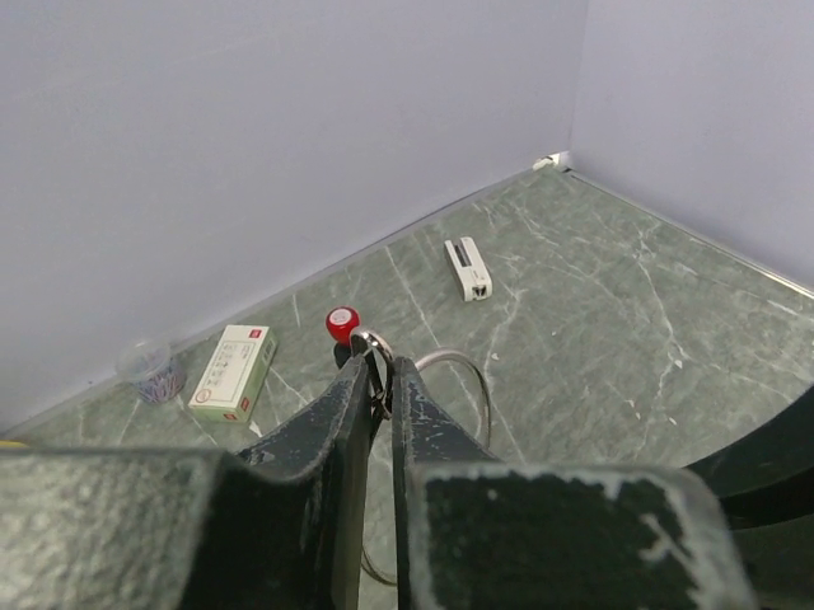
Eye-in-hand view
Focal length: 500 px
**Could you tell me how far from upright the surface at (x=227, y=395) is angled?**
86 degrees.

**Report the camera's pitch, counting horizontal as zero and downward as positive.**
45 degrees.

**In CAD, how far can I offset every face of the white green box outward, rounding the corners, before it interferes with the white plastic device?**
230 millimeters.

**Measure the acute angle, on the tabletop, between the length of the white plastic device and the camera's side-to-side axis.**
79 degrees.

